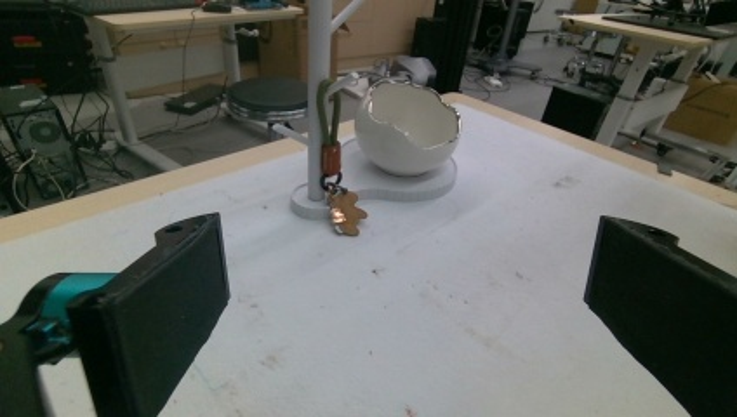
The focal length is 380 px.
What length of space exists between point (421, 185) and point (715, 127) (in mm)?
3076

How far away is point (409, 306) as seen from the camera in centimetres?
32.9

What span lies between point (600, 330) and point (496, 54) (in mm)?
4058

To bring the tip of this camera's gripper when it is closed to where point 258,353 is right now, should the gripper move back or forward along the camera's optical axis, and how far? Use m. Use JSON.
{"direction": "forward", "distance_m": 0.167}

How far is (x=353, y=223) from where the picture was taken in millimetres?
411

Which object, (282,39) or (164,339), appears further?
(282,39)

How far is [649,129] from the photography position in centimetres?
246.6

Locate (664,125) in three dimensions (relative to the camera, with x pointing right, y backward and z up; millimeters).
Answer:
(2151, -2691, 586)

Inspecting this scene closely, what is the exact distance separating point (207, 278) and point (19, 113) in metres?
1.658

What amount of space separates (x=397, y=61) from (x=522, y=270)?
2.430m

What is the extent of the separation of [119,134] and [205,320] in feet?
6.530

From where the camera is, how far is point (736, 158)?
224.6 centimetres

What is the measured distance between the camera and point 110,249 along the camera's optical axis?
1.155 feet

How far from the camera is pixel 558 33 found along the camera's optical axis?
481.1 centimetres

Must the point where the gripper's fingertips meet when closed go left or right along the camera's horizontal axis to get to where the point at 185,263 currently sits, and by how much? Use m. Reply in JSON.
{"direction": "left", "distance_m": 0.044}

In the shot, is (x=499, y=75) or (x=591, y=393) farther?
(x=499, y=75)

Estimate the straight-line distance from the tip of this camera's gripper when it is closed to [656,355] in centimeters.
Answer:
6.4

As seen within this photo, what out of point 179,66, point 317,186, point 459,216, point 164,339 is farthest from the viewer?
point 179,66

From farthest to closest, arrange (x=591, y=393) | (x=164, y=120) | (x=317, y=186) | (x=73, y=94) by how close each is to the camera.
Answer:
(x=73, y=94) → (x=164, y=120) → (x=317, y=186) → (x=591, y=393)

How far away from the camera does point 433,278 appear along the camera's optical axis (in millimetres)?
360

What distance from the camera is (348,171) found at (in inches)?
19.28

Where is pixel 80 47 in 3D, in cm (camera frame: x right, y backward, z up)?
(-160.7, -209.6, 89.6)

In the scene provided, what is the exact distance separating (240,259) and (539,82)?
3.937 metres

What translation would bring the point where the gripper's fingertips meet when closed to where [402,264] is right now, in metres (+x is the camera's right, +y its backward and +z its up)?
(0.025, -0.260, -0.051)

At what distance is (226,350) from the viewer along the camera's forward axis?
0.914ft

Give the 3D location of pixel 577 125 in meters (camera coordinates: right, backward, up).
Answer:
(1.200, -2.126, 0.462)
